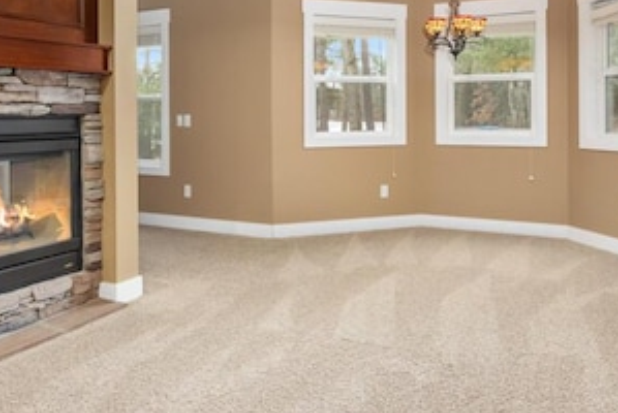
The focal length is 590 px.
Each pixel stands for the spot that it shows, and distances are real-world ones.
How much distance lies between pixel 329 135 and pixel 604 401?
370cm

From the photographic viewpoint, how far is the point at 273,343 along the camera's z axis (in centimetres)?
317

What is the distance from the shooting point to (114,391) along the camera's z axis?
271 cm

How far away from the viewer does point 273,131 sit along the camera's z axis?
17.9 feet

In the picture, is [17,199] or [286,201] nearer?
[17,199]

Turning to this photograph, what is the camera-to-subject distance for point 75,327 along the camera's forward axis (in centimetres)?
346

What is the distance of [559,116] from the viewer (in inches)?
203

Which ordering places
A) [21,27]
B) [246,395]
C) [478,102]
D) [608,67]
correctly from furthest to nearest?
[478,102]
[608,67]
[21,27]
[246,395]

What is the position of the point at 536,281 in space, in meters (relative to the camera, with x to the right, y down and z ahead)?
(1.59, 0.50, 4.09)

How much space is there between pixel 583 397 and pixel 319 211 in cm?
344

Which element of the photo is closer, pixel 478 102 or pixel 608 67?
pixel 608 67

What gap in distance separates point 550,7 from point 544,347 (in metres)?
3.37

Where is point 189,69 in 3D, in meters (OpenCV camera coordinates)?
(-1.20, -1.41, 5.88)

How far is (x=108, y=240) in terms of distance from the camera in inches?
152

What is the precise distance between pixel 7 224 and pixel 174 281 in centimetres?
121

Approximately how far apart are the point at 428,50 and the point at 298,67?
4.35 feet

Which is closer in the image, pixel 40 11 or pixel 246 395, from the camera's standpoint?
pixel 246 395

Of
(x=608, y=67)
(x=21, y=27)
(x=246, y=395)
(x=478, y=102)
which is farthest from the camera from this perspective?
(x=478, y=102)

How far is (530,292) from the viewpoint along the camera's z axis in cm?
388

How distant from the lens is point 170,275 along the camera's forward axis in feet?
14.6

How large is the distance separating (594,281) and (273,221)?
9.16 ft

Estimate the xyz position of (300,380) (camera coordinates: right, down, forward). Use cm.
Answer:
(-2, 75, 275)

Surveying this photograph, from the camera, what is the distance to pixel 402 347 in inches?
121
